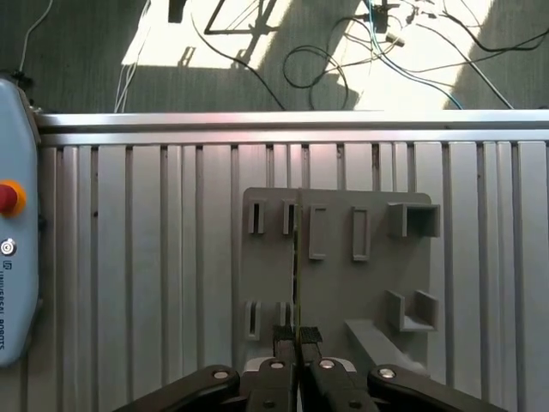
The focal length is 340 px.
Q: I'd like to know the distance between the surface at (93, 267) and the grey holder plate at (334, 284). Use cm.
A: Roughly 26.9cm.
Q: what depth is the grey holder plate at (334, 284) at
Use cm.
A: Roughly 37.1cm.
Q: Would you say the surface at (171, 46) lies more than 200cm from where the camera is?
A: No.
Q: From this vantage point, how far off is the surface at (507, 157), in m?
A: Roughly 0.382m.
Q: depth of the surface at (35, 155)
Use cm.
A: Roughly 34.8cm.
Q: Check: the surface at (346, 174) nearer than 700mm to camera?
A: Yes.
